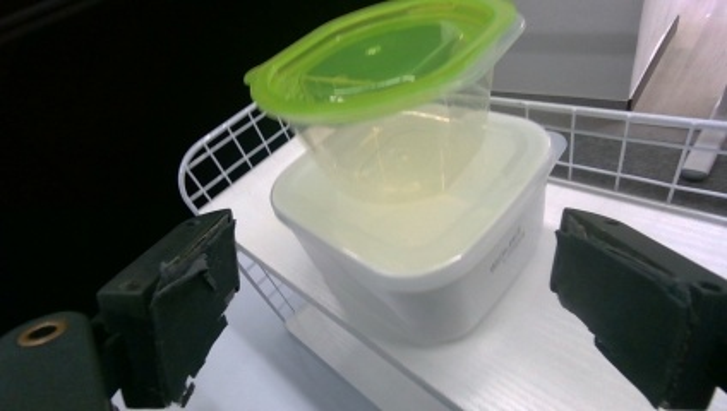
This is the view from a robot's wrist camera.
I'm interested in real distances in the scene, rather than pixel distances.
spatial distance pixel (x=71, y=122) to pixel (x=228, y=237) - 1026 millimetres
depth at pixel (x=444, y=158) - 180 millimetres
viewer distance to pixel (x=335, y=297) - 220 millimetres
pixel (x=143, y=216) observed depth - 1023 millimetres
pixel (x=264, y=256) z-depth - 267 millimetres
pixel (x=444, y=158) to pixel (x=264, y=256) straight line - 152 millimetres
